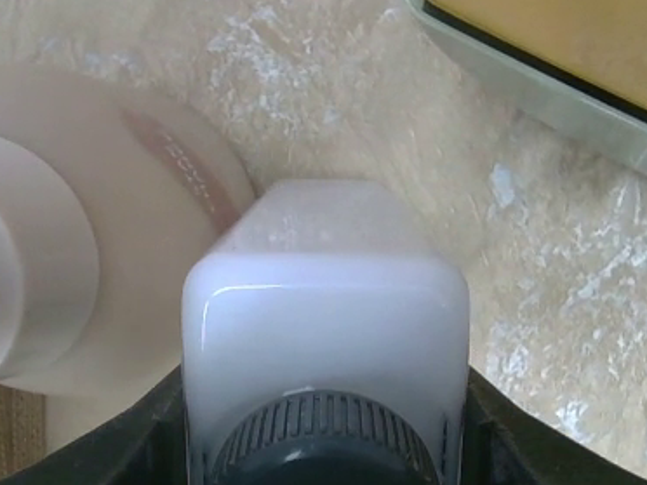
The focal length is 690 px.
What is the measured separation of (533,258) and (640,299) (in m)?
0.046

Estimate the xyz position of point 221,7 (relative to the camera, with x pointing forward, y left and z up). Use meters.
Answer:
(0.258, 0.037, 0.086)

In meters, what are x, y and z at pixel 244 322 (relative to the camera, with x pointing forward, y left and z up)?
(0.107, 0.012, -0.013)

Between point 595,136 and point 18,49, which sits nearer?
point 595,136

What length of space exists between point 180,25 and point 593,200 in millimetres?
168

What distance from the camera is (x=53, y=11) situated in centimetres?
26.3

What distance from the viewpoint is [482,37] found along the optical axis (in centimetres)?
16.0

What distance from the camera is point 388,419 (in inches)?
3.95

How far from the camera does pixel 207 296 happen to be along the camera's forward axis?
106 millimetres

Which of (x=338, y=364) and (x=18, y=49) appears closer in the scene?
(x=338, y=364)

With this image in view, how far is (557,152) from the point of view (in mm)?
257

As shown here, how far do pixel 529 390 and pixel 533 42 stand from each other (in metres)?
0.160

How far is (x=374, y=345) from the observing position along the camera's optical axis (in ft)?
0.356

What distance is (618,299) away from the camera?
26.3cm

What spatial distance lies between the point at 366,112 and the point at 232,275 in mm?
164

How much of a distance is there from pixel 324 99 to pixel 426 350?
167 millimetres

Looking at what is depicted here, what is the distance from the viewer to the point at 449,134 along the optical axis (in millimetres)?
259

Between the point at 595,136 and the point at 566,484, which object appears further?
the point at 595,136

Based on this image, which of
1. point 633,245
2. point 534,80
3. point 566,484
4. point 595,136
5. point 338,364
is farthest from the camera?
point 633,245

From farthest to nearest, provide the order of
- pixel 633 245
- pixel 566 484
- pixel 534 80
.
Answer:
1. pixel 633 245
2. pixel 534 80
3. pixel 566 484

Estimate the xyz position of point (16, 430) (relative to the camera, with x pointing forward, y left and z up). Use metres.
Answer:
(0.284, 0.130, -0.079)

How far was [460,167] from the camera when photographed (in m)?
0.260
